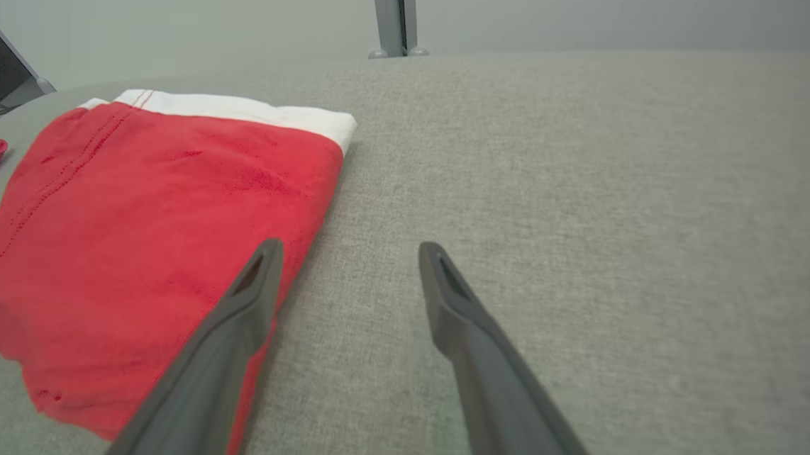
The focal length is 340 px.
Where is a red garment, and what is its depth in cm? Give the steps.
Pixel: (153, 187)
Edge pixels: (5, 356), (284, 108)
Apparent size = sqrt((284 - 5)**2 + (356 - 108)**2) = 373 px
Actual size ~ 17.2 cm
Depth = focal length * actual size / apparent size = 340 * 17.2 / 373 = 15.7 cm
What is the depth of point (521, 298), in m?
0.133
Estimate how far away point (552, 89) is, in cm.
22.4
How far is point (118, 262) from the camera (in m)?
0.142
